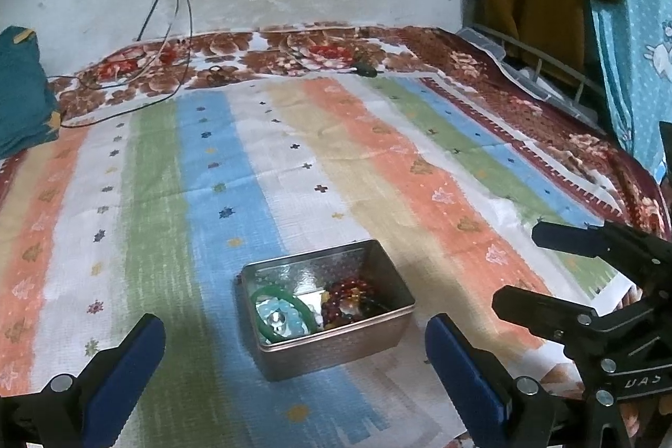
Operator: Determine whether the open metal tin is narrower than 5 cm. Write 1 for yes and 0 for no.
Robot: 0
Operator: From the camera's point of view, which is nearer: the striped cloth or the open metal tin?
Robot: The open metal tin.
